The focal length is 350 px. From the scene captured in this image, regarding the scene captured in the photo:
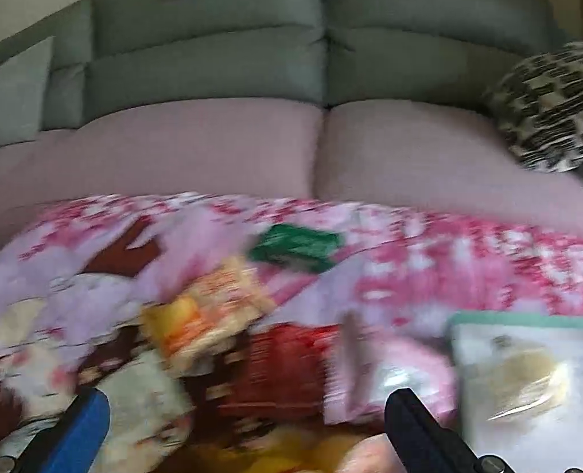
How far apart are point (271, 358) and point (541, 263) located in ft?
1.08

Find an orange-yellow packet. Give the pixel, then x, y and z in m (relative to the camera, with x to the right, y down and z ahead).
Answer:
[212,317], at (-0.057, 0.059, 0.246)

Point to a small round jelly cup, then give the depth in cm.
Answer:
[361, 466], 15.4 cm

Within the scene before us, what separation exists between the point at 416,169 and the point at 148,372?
0.45m

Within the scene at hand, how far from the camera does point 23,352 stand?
0.23m

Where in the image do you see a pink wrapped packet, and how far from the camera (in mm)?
[367, 375], 162 mm

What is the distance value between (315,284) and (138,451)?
19.9 cm

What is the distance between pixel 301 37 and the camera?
87.8cm

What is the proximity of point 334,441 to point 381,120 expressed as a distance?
25.83 inches

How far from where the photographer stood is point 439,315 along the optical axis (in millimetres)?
272

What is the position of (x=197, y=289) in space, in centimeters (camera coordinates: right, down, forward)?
(-6.9, 3.9, 25.1)

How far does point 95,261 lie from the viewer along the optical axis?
1.069ft

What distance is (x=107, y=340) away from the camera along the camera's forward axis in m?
0.25

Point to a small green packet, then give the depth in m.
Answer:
[295,246], 0.316 m

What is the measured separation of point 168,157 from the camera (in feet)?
1.91

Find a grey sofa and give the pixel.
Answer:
[418,26]

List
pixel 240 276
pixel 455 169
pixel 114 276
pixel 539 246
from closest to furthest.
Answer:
pixel 240 276, pixel 114 276, pixel 539 246, pixel 455 169

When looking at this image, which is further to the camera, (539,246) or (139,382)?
(539,246)

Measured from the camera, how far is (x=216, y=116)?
0.75 m

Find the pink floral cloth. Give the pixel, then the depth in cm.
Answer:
(446,255), 33.3 cm

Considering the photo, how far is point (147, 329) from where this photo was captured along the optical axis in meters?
0.24

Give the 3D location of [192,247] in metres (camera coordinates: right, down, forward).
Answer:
(-0.097, 0.010, 0.339)

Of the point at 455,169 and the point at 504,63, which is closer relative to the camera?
the point at 455,169
